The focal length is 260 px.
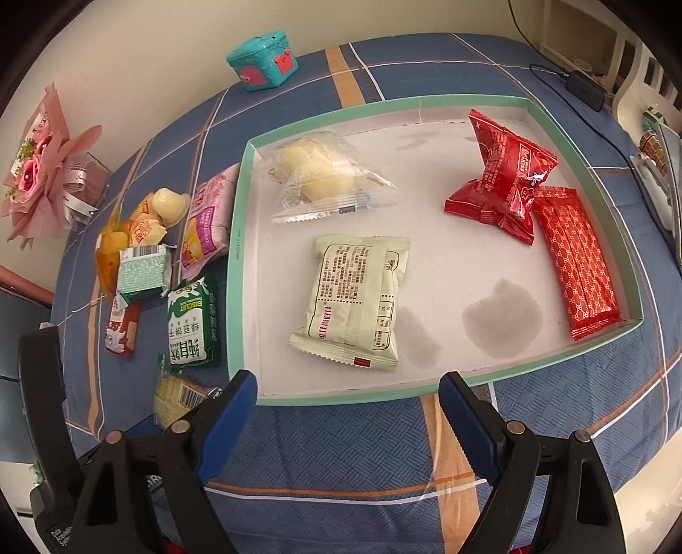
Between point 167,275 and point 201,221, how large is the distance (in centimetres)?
8.1

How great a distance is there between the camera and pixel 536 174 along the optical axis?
0.12 m

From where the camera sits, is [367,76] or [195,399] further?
[367,76]

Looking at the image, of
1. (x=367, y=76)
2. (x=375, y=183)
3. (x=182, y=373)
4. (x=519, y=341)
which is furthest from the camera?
(x=367, y=76)

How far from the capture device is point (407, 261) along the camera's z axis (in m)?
0.17

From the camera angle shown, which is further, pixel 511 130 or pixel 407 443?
pixel 511 130

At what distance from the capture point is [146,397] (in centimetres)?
19.8

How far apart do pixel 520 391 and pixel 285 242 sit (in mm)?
199

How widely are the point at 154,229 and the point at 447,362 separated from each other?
305 millimetres

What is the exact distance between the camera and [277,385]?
6.70 inches

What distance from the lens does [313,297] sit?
0.16m

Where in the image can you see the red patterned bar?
(576, 260)

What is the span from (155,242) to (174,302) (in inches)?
4.01

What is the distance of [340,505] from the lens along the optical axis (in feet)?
0.44

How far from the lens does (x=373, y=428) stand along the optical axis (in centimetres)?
14.9

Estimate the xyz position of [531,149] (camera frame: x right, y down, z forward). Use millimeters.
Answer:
(126, -102, 122)

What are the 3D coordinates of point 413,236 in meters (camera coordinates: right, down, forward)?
(0.047, -0.045, 0.175)

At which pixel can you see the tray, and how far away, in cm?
(433, 284), 16.3 cm

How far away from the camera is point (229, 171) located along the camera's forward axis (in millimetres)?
202
